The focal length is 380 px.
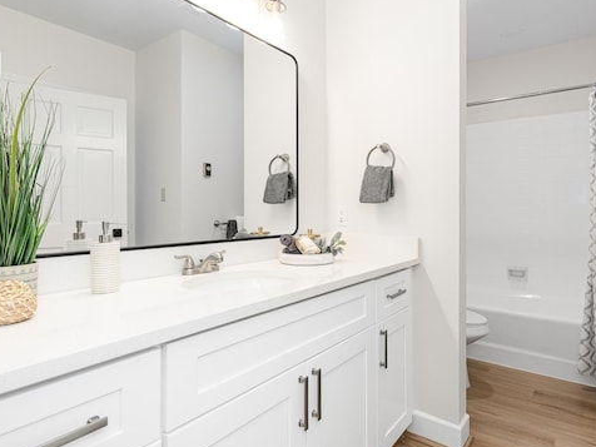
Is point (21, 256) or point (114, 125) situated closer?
point (21, 256)

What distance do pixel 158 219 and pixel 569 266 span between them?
3.29m

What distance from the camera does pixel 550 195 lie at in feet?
10.3

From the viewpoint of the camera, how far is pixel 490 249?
11.5ft

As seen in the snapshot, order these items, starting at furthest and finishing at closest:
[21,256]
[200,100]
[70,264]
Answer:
[200,100], [70,264], [21,256]

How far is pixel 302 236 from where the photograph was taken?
6.19ft

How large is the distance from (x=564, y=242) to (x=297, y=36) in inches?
110

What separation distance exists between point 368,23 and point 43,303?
6.30ft

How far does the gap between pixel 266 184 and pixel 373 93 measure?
0.76m

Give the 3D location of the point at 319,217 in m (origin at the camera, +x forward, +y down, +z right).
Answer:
(2.16, -0.04, 0.13)

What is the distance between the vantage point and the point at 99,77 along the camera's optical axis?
4.31 ft

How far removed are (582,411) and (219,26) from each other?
8.95ft

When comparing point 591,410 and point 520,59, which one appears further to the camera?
point 520,59

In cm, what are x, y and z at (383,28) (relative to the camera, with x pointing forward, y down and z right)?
(195, -103, 46)

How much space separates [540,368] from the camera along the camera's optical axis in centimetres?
250

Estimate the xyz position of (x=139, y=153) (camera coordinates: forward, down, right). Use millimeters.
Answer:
(1416, -255, -565)

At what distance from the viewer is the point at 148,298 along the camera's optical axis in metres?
1.12

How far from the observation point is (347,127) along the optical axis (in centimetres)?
210

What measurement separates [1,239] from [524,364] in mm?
2937

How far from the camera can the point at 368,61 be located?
2.01m

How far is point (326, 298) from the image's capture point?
1.28 m

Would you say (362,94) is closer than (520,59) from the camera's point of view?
Yes

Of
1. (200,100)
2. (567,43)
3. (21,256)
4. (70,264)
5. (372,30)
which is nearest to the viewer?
(21,256)
